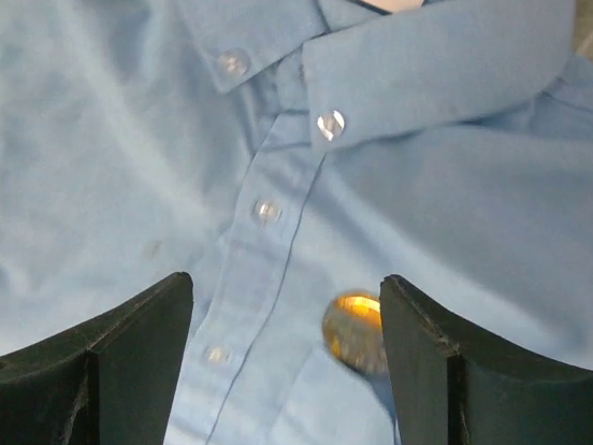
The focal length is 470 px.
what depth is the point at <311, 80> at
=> The point at <311, 80> sits about 20.8 centimetres away.
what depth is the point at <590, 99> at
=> The point at <590, 99> sits about 18.5 centimetres away.
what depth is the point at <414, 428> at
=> The point at <414, 428> sits about 10.2 centimetres away.
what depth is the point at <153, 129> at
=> The point at <153, 129> sits about 22.8 centimetres away.
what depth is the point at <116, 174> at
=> The point at <116, 174> sits about 24.0 centimetres away.
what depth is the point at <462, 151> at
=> The point at <462, 151> sits about 20.0 centimetres away.
